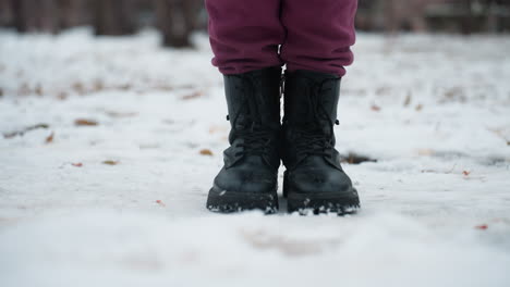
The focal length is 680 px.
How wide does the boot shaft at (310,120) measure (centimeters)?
About 8.1 centimeters, judging by the image.

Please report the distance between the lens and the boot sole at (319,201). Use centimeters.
Around 99.2 centimeters.

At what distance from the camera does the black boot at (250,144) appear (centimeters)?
Maybe 105.7 centimeters.

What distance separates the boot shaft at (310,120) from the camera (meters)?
1.057 meters from the camera.

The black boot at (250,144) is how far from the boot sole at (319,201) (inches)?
Just about 5.8 inches.

